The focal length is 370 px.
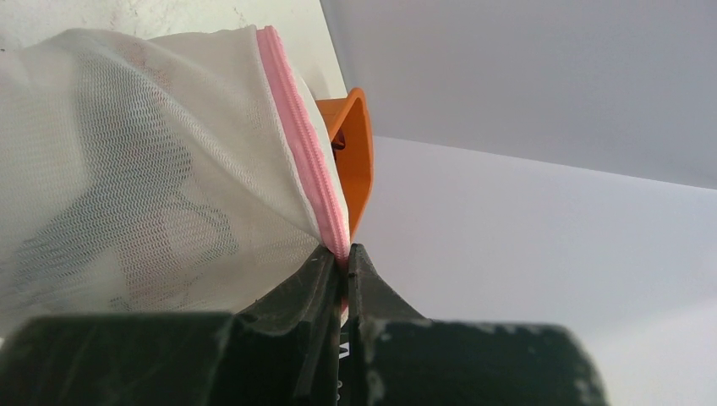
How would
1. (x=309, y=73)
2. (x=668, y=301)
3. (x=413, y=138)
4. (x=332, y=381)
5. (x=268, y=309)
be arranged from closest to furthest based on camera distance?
(x=268, y=309) < (x=332, y=381) < (x=309, y=73) < (x=668, y=301) < (x=413, y=138)

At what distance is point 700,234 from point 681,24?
0.475 m

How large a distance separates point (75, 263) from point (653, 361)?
0.926 meters

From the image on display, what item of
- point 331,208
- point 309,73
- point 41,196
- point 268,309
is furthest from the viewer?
point 309,73

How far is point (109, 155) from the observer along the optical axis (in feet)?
0.560

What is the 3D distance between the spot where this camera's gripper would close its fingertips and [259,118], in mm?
64

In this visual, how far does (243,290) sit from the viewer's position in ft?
0.562

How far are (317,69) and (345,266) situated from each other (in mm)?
644

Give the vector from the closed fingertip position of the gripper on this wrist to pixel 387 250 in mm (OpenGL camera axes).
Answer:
(82, -90, -756)

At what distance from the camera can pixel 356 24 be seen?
2.417ft

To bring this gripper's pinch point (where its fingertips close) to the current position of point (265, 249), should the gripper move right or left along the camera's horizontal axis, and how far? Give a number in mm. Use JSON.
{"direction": "left", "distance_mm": 36}

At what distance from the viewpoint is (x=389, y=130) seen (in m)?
1.016

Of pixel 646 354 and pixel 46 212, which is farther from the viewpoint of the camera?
pixel 646 354

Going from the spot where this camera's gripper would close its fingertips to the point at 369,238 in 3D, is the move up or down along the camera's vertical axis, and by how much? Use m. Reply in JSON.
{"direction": "down", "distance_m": 0.060}

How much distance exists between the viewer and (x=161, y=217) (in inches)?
6.77

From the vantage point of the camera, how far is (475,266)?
0.846 m

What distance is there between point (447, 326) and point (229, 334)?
2.1 centimetres

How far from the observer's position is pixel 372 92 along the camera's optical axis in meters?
0.903

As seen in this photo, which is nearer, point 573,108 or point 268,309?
point 268,309

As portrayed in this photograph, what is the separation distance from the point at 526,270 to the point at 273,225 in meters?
0.792

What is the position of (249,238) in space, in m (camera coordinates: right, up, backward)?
(-0.049, -0.014, -0.167)

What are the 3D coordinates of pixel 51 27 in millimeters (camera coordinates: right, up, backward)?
(-232, 137, -274)

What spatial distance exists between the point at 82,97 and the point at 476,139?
88.4 centimetres

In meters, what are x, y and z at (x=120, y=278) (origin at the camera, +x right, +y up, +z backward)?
(-0.112, -0.034, -0.171)

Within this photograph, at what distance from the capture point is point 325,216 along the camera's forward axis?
13.3 cm

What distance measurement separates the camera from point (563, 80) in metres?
0.695
